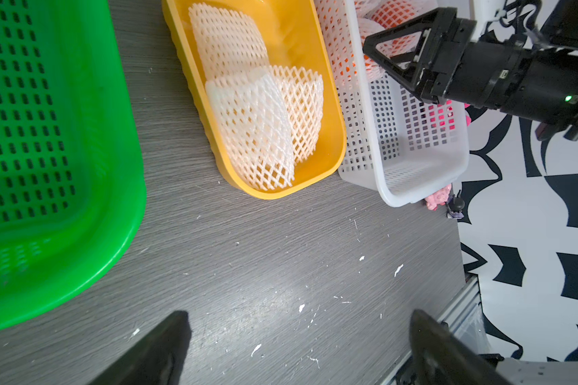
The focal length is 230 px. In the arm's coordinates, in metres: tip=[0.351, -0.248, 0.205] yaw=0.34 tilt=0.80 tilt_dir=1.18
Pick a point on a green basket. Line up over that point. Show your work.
Green basket: pixel (53, 181)
Where the gripper would land: (197, 261)
Offset right in the image: about -0.115 m
Offset up in the image: about 0.071 m
Image right, in the arm's axes = (cos(yaw), sin(yaw)) = (cos(0.34), sin(0.34)) = (0.943, 0.333)
Image up, in the arm's axes = (-sin(yaw), cos(yaw)) = (-0.333, 0.943)
Move = offset right * image right + offset up * image up = -0.115 * (0.943, 0.333) + 0.071 * (-0.333, 0.943) = (-0.132, 0.029) m
Goal = tip + move = (0.351, -0.248) + (-0.132, 0.029) = (0.219, -0.219) m
Distance to move = sqrt((-0.132)^2 + 0.029^2) = 0.135 m
Lined up to begin with (within 0.02 m)? 0.135 >= 0.02, so no
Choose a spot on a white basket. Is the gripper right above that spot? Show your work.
White basket: pixel (422, 157)
Where the gripper would land: (197, 261)
Offset right in the image: about 0.391 m
Offset up in the image: about 0.151 m
Image right, in the arm's axes = (cos(yaw), sin(yaw)) = (cos(0.34), sin(0.34)) = (0.943, 0.333)
Image up, in the arm's axes = (-sin(yaw), cos(yaw)) = (-0.333, 0.943)
Move = offset right * image right + offset up * image up = 0.391 * (0.943, 0.333) + 0.151 * (-0.333, 0.943) = (0.318, 0.273) m
Goal = tip + move = (0.351, -0.248) + (0.318, 0.273) = (0.669, 0.025) m
Distance to move = sqrt(0.318^2 + 0.273^2) = 0.419 m
Lined up (within 0.02 m)? 0.419 >= 0.02, so no
